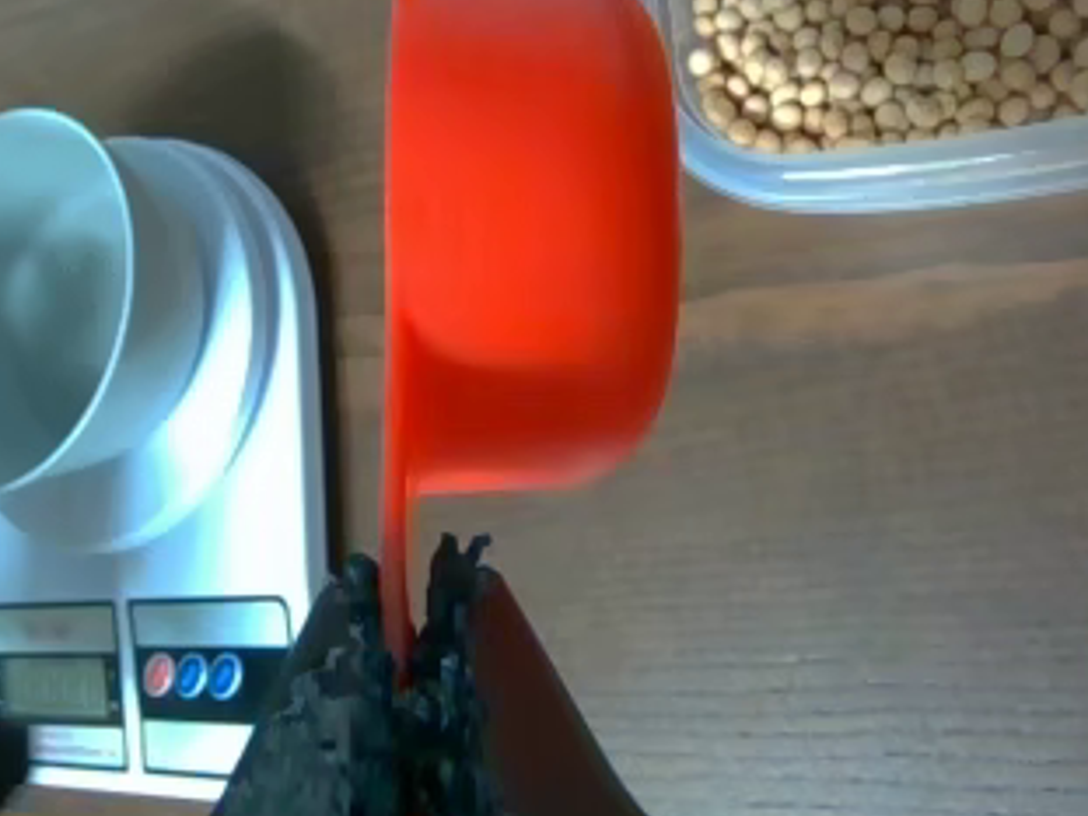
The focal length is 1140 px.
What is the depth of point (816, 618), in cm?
28.2
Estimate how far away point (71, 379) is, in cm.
39.1
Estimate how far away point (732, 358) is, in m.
0.30
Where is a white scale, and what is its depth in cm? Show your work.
Pixel: (155, 558)
Edge pixels: (67, 786), (273, 197)
Apparent size = √((273 - 67)² + (786 - 197)²) = 624 px
Real size ≈ 21.2 cm
Depth = focal length × real size / apparent size = 1140 × 21.2 / 624 = 38.7 cm
